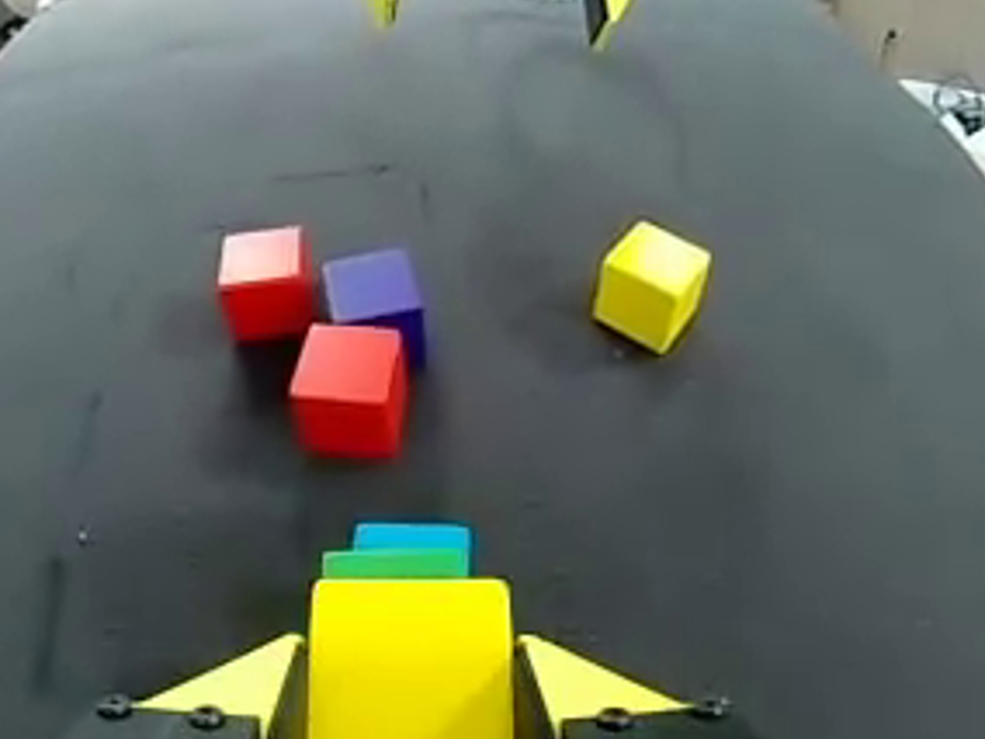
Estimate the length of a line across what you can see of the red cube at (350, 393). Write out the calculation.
Actual size: about 4.1 cm
Edges: (350, 327), (350, 456)
Size in pixels = 456 - 327 = 129 px
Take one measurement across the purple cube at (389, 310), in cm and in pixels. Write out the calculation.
Actual size: about 3.1 cm
Edges: (330, 320), (422, 305)
Size in pixels = sqrt((422 - 330)^2 + (320 - 305)^2) = 93 px
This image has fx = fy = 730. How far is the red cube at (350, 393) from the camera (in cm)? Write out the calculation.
Distance = focal length * actual size / size in pixels = 730 * 4.1 / 129 = 23.2 cm
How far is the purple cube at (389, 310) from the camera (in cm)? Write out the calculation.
Distance = focal length * actual size / size in pixels = 730 * 3.1 / 93 = 24.3 cm
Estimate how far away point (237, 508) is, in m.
0.227
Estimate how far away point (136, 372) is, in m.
0.267
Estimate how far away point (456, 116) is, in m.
0.368
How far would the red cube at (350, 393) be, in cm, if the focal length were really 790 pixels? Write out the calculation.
Distance = focal length * actual size / size in pixels = 790 * 4.1 / 129 = 25.1 cm
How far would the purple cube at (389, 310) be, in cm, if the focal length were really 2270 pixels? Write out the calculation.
Distance = focal length * actual size / size in pixels = 2270 * 3.1 / 93 = 75.7 cm
